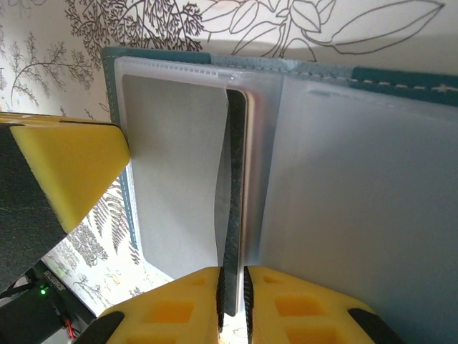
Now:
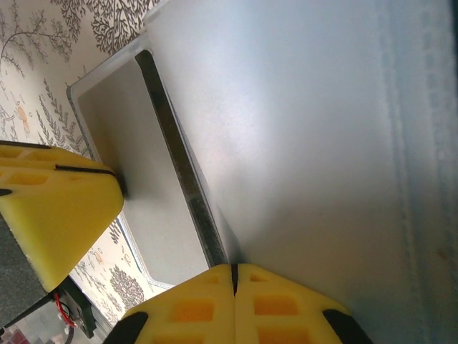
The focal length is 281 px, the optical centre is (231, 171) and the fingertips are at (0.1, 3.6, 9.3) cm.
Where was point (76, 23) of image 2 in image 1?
[99, 52]
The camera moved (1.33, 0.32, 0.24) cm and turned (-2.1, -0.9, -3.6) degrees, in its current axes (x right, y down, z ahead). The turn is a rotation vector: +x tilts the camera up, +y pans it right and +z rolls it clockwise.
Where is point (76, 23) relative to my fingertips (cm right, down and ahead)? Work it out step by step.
Same point in image 1: (99, 52)
Lens distortion: small
With the camera's turn undone = (99, 52) rotated by (2.1, 0.9, 3.6) degrees = (110, 32)
Shift in x = 110 - 76 = 34 px
Pixels from centre = 110 - 231 = -121 px
Depth = (focal length * move right - pixels from centre * move ahead) / shift = (281 * 1.33 - (-121) * 0.24) / 34 = (373.73 - (-29.04)) / 34 = 402.77 / 34 = 11.8 cm
Right of the camera: about -6.6 cm
Down from the camera: about -6.3 cm
Offset = (right, down, depth) - fingertips = (-6.6, -6.3, 11.8) - (0.1, 3.6, 9.3) = (-6.7, -9.9, 2.5) cm
Would the fingertips close on that exact spot? no
